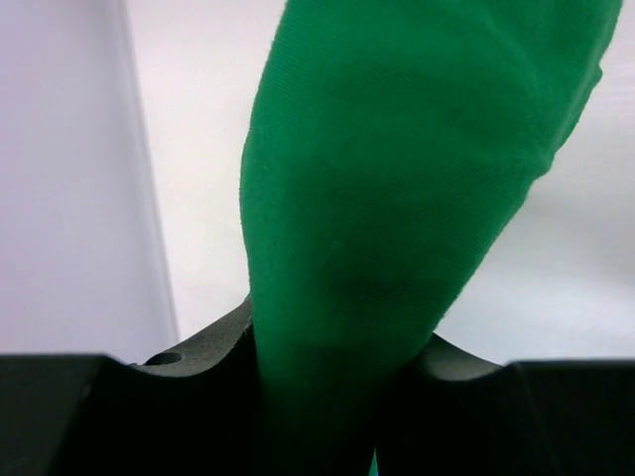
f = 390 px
1. The spot at (342, 194) is how far from the camera?
1. 6.8cm
2. 3.1cm
1
2. Is the green t-shirt at (398, 198) farther from the camera than the spot at (121, 135)?
1. No
2. Yes
1
3. Give me the depth of the spot at (126, 241).
1. 92.7cm
2. 51.6cm
2
4. Depth-wise, which is further back, the spot at (36, 139) or the spot at (402, 132)?
1. the spot at (402, 132)
2. the spot at (36, 139)
2
